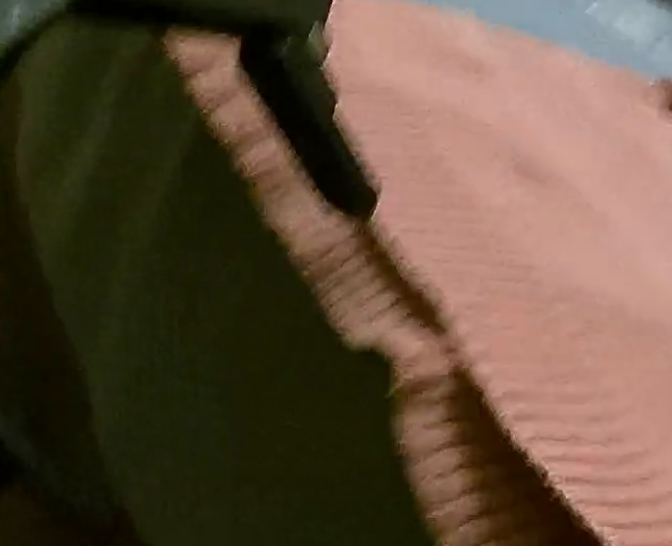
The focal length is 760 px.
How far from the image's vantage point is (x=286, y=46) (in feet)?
0.56

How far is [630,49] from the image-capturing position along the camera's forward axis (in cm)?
63.3

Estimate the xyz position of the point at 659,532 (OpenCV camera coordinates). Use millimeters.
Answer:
(75, 60, 162)

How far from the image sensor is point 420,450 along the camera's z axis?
0.565 ft

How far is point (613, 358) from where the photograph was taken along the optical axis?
8.27 inches

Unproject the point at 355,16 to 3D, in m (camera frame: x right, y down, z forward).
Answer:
(0.005, -0.117, 0.338)

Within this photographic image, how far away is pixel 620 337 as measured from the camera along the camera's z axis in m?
0.22

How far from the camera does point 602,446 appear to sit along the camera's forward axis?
7.01 inches

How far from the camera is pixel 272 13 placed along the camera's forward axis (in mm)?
165

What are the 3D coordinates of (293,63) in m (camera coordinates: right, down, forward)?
(-0.011, -0.048, 0.173)

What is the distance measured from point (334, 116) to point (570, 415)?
94mm

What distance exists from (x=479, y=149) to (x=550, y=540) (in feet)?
0.54

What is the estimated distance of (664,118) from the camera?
18.23 inches

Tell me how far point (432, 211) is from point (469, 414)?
0.08 m

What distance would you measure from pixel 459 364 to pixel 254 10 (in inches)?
3.80

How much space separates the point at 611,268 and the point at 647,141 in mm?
177

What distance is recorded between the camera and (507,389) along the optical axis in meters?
0.18
